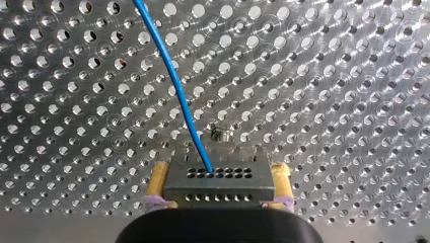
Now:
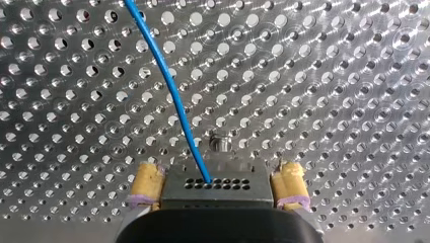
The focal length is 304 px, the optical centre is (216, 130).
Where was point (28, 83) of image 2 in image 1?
[31, 75]
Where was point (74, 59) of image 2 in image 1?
[76, 51]
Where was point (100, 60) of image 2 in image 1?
[102, 52]
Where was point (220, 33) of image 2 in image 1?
[222, 25]
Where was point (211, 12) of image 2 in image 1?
[213, 4]
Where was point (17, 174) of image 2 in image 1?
[19, 166]
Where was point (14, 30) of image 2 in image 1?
[17, 22]
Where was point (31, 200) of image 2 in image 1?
[33, 193]
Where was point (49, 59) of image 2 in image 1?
[51, 50]
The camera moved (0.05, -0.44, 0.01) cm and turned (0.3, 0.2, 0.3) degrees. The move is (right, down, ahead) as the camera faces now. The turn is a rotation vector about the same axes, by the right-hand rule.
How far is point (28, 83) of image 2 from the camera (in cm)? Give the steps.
Same point in image 1: (31, 75)
Lens distortion: small
Corrected for the turn = (31, 75) rotated by (-0.3, -0.2, -0.3) degrees = (29, 77)
Disparity in y = 77 − 83 = -6 px, too small to triangulate
Estimated depth ≈ 24.0 cm
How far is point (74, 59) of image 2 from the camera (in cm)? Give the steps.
Same point in image 1: (76, 51)
Lens distortion: small
Corrected for the turn = (76, 51) rotated by (-0.3, -0.2, -0.3) degrees = (74, 53)
Disparity in y = 53 − 59 = -6 px, too small to triangulate
Estimated depth ≈ 23.0 cm
